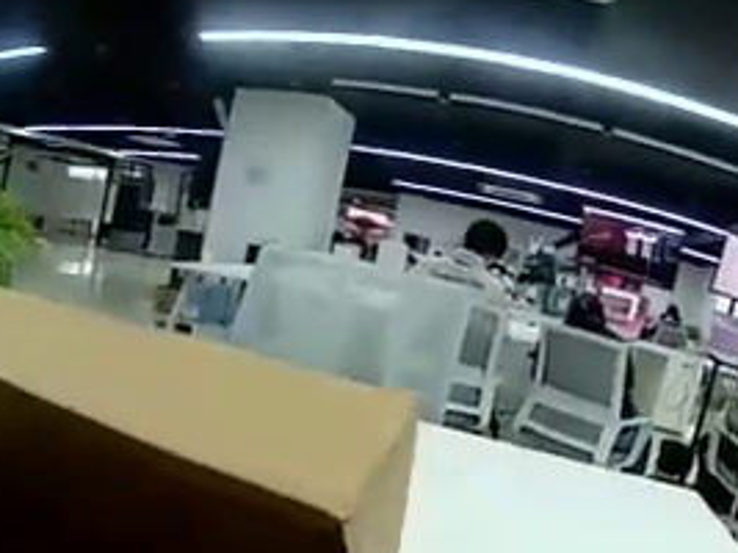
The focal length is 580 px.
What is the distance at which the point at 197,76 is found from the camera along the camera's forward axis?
4.546m

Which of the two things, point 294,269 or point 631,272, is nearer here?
point 294,269

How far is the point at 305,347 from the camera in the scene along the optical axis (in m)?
1.134

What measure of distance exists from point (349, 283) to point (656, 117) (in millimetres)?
3741

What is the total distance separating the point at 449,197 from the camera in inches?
191.05

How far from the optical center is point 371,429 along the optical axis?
0.104 m

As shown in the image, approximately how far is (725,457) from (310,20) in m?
3.467

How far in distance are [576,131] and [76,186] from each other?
444.9cm

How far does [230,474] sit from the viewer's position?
8.7 centimetres

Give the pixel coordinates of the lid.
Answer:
(123, 504)

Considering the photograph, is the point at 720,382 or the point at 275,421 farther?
the point at 720,382

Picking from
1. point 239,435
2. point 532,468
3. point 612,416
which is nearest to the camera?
point 239,435

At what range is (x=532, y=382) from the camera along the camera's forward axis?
2.539m

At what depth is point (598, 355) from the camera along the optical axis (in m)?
2.354

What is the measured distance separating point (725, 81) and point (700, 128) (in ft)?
2.909

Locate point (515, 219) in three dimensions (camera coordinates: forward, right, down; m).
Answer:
(4.813, 1.233, -0.500)

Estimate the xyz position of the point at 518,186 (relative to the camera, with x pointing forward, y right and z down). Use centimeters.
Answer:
(483.1, 126.7, -78.9)

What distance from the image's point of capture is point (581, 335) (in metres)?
2.413
